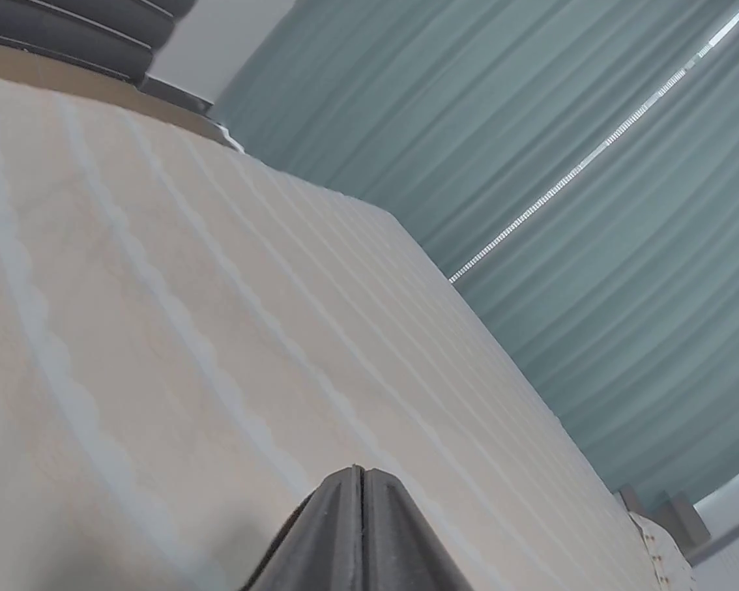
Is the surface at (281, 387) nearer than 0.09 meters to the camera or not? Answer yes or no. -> no
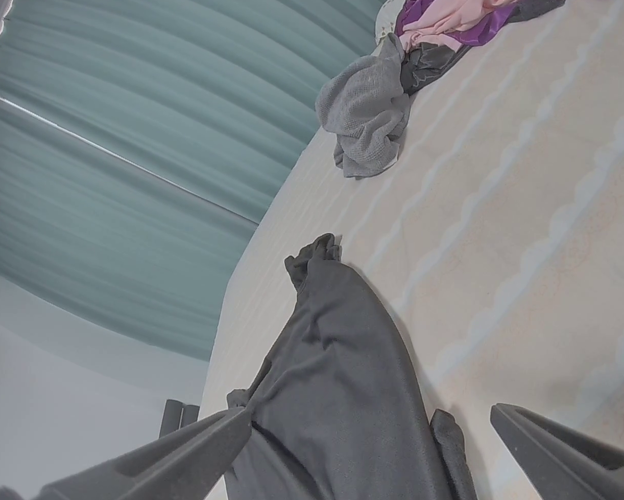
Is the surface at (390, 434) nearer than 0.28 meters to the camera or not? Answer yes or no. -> yes
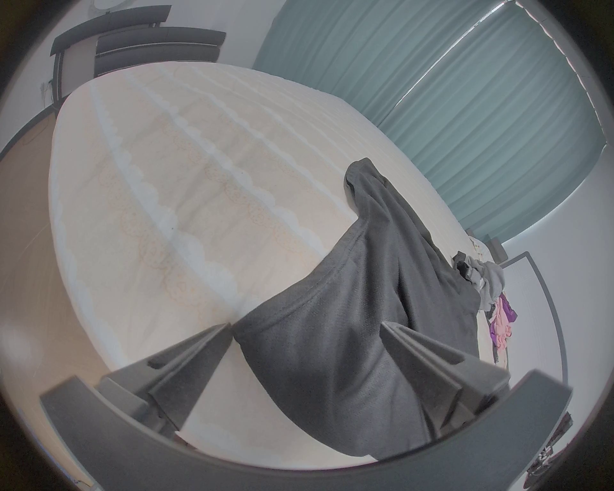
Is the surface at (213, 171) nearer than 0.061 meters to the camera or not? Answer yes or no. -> no
